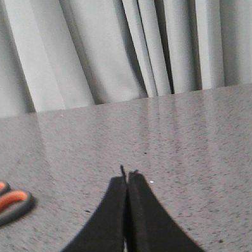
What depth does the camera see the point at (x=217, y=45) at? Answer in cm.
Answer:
60.6 cm
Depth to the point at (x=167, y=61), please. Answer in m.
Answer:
0.637 m
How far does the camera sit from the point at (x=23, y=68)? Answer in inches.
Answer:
25.9 in
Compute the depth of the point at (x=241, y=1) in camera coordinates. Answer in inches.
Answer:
23.1 in
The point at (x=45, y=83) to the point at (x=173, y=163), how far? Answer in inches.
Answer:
15.5 in
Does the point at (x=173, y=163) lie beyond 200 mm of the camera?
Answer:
yep
